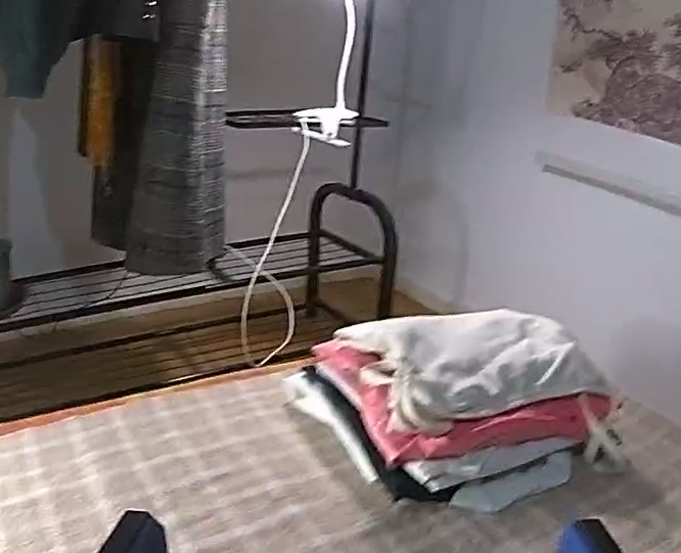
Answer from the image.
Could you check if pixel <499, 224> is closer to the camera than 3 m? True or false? true
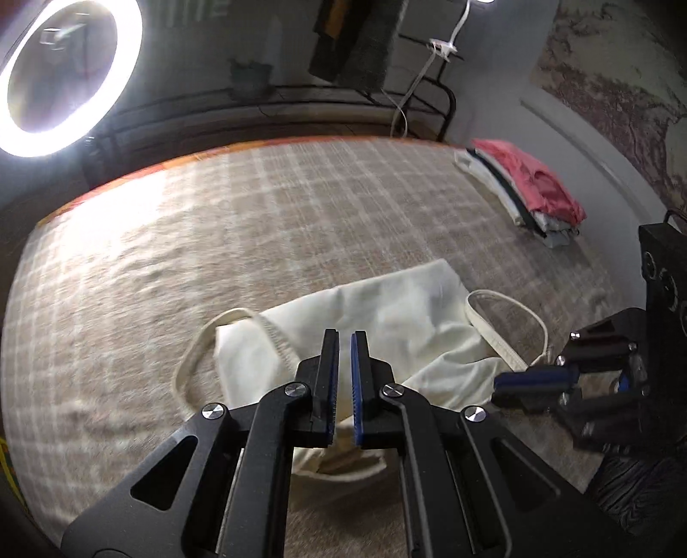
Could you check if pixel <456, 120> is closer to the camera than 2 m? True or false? true
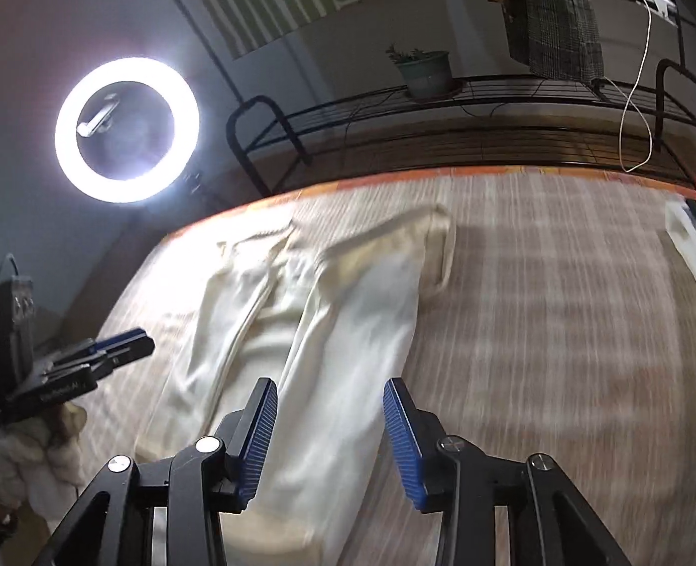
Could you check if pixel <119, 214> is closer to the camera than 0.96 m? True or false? false
